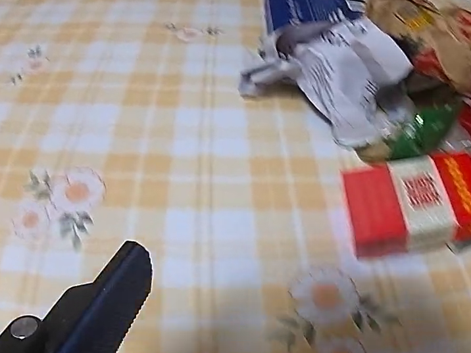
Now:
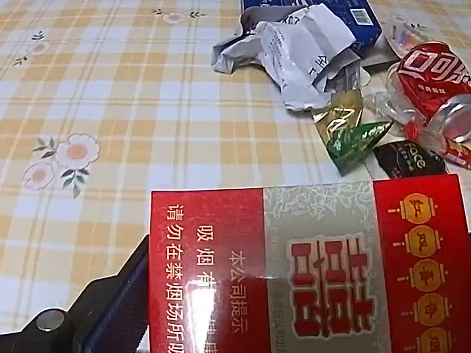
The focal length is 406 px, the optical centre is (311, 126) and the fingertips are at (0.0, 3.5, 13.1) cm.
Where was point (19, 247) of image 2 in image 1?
[7, 309]
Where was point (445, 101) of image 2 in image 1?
out of view
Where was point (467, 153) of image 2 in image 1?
out of view
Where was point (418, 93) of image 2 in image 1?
out of view
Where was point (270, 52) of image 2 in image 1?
[313, 78]
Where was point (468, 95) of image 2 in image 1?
out of view
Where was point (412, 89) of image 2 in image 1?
[466, 117]
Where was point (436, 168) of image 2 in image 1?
out of view
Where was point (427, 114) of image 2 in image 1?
out of view
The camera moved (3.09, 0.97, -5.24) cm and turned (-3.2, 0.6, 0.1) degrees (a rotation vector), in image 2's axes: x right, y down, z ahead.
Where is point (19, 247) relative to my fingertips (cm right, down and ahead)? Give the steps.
Match in image 1: (7, 309)
Lens distortion: too large to triangulate
Depth by eye ≈ 21.7 cm
Right of the camera ≈ -20.1 cm
Down from the camera ≈ 8.4 cm
Offset = (right, down, depth) - fingertips = (-20.1, 8.4, 21.7) - (0.0, 3.5, 13.1) = (-20.1, 4.9, 8.6) cm
Between the fingers? no
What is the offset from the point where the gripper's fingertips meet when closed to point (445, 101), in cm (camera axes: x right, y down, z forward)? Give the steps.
Match in image 1: out of view, so can't triangulate
Depth by eye ≈ 34.3 cm
Right of the camera ≈ 11.8 cm
Down from the camera ≈ -2.2 cm
Offset = (right, down, depth) - fingertips = (11.8, -2.2, 34.3) - (0.0, 3.5, 13.1) = (11.8, -5.7, 21.2) cm
Between the fingers? no
